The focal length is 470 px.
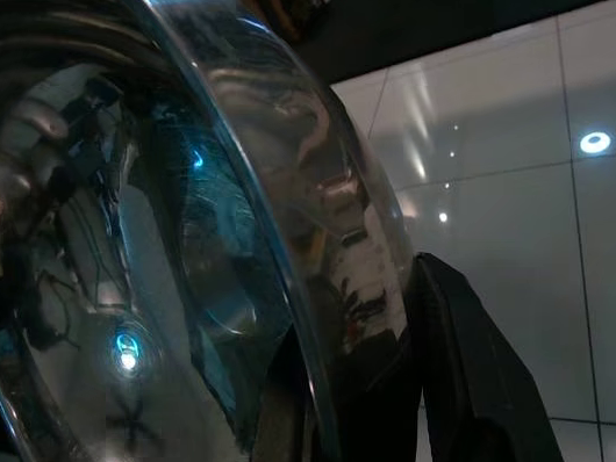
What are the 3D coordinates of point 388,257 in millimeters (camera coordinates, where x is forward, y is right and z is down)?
(75, 13, 4)

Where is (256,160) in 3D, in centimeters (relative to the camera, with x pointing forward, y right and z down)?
(6.2, -0.7, -0.9)

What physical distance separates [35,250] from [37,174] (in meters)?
0.029

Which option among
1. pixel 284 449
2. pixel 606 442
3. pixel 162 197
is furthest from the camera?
pixel 606 442

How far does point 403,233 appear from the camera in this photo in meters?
0.084

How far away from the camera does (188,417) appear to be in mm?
163

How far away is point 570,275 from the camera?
0.786 metres

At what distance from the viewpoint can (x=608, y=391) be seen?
2.207 ft

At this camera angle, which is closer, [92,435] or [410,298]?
[410,298]

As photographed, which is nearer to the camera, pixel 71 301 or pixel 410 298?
pixel 410 298

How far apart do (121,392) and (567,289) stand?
0.783 metres

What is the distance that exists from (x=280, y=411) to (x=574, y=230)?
0.898 meters

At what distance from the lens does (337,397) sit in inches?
2.63

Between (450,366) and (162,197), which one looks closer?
(450,366)

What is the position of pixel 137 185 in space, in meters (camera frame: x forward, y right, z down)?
(0.152, -0.054, -0.015)

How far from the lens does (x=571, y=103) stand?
100.5 centimetres

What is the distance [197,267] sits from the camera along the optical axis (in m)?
0.152

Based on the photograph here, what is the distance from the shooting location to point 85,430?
17.8 cm

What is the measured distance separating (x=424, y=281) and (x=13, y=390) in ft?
0.554

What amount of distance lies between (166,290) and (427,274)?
0.346ft

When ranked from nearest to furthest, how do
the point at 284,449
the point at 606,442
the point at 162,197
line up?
the point at 284,449 < the point at 162,197 < the point at 606,442

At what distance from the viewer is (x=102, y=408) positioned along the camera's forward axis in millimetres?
179
